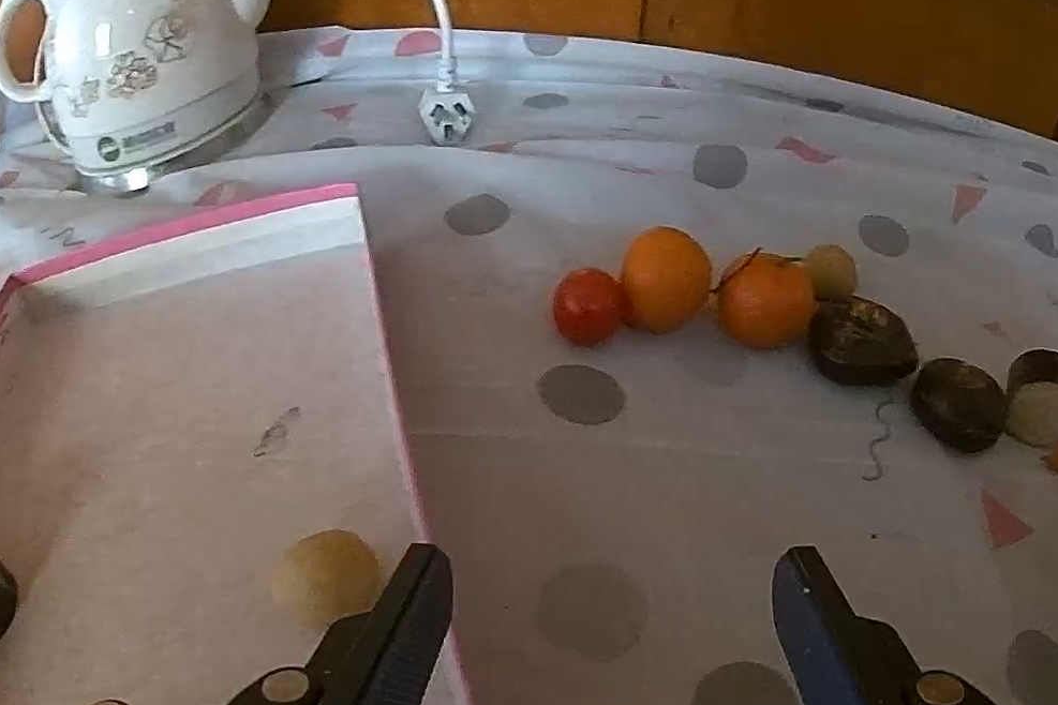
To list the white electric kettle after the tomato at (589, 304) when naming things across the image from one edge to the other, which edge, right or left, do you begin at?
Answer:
right
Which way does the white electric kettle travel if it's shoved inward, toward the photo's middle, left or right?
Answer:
right
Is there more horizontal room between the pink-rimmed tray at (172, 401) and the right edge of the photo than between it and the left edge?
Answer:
yes
